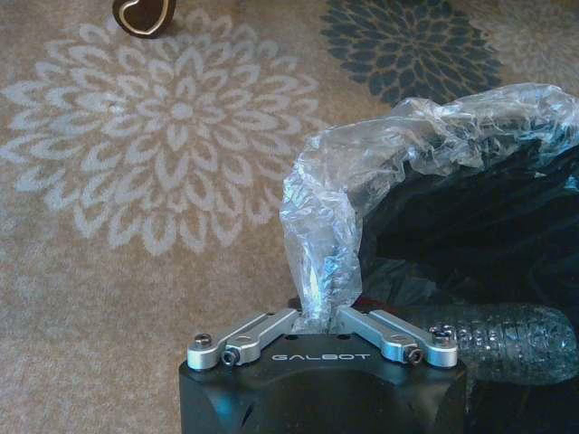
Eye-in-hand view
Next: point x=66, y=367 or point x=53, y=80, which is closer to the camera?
Point x=66, y=367
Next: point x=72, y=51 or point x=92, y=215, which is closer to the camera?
Point x=92, y=215
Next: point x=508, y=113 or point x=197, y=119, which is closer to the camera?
Point x=508, y=113
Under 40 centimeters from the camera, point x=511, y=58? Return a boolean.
False
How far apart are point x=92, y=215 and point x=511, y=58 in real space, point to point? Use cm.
85.0 centimeters
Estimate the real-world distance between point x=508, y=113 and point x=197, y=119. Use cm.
43.9 centimeters
